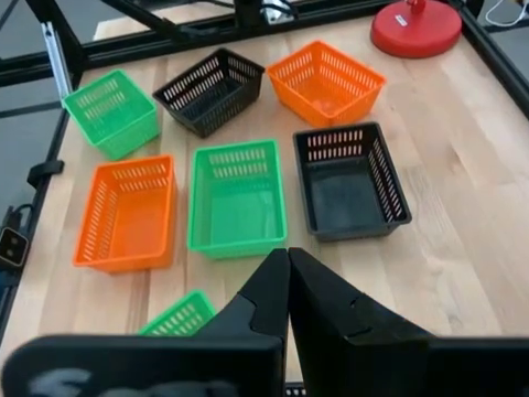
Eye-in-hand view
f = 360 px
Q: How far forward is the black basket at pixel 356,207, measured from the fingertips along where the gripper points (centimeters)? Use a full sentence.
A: Measured along the approach axis, the fingertips are short of the black basket at pixel 356,207 by 31.5 centimeters.
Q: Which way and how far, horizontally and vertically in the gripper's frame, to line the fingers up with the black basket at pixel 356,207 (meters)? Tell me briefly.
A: Go 0.116 meters right and 0.107 meters down.
